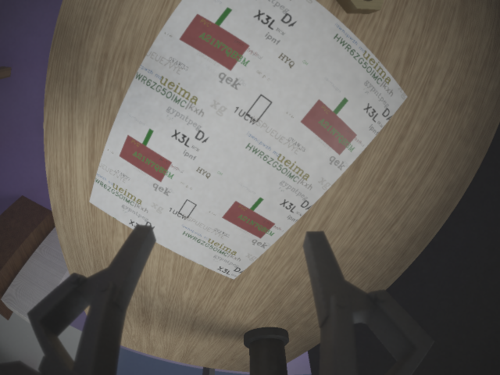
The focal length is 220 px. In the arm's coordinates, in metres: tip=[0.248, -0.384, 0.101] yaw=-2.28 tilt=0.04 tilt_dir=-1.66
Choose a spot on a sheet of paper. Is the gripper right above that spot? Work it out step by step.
Sheet of paper: at (240, 126)
Spot straight below the gripper: (236, 150)
Gap right in the picture ≈ 0.003 m
Gap up in the picture ≈ 0.021 m
Picture right, in the arm's axes = (cos(yaw), sin(yaw)) = (cos(-2.28), sin(-2.28)) = (-0.651, -0.759)
Picture up, in the arm's axes = (-sin(yaw), cos(yaw)) = (0.759, -0.651)
Move = gap right × picture right + gap up × picture up = 0.003 × (-0.651, -0.759) + 0.021 × (0.759, -0.651) = (0.014, -0.016) m
New position = tip + move = (0.248, -0.384) + (0.014, -0.016) = (0.262, -0.400) m
Distance to move = √(0.014² + (-0.016)²) = 0.021 m
Lined up (within 0.02 m)? 0.021 ≥ 0.02, so no
